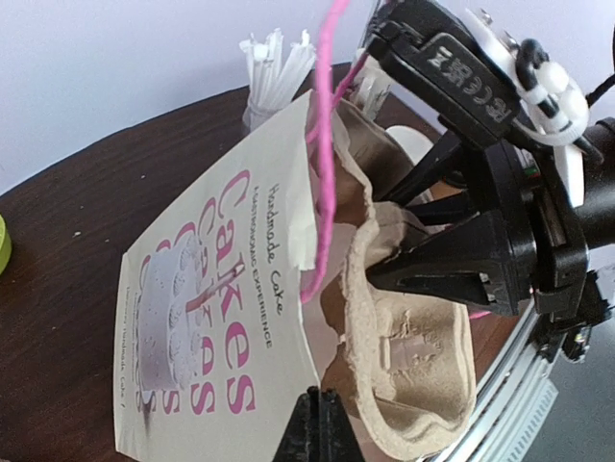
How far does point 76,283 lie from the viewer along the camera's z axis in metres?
0.349

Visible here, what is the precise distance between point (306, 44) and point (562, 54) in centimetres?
51.0

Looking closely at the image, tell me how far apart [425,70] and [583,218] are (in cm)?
8.9

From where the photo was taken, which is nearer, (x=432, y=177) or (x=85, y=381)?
(x=432, y=177)

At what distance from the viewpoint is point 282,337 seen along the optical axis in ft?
0.372

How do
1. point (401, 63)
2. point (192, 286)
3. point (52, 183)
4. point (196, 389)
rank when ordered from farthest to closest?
point (52, 183) → point (192, 286) → point (196, 389) → point (401, 63)

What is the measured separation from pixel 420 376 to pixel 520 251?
9.6 centimetres

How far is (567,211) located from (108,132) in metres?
0.647

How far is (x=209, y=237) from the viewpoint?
0.590 feet

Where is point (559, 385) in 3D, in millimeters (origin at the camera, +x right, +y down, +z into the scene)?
(426, 254, 417)

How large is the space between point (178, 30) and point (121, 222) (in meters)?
0.337

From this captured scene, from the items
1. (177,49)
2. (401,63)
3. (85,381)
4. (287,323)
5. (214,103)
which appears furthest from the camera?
(214,103)

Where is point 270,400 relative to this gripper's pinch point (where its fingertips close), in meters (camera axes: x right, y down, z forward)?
(-0.018, 0.007, 0.016)

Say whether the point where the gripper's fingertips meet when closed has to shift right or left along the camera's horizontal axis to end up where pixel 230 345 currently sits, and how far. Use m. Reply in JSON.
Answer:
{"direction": "left", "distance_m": 0.039}

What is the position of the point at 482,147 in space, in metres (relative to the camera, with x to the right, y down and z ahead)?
(0.055, -0.030, 0.094)

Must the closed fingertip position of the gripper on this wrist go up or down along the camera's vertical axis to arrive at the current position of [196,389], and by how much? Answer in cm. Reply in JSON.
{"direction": "down", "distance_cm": 2.4}

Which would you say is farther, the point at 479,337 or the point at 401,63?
the point at 479,337

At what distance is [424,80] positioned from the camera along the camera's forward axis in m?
0.079

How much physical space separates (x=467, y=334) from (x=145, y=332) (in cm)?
22.5

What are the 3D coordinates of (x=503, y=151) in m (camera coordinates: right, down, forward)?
(0.079, -0.038, 0.119)

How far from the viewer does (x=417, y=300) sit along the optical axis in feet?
0.582

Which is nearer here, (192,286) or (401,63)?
(401,63)

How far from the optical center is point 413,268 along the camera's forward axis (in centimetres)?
13.8

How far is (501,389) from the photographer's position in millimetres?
399

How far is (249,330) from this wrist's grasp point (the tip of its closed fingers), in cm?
4.7

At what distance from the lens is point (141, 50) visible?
421 mm

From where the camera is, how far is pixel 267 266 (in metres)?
0.129
